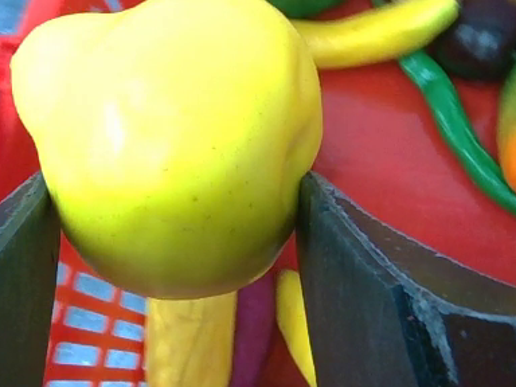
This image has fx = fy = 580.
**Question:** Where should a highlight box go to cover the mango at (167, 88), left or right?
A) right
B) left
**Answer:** B

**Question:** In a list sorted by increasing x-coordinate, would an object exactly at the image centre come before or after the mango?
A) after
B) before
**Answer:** A

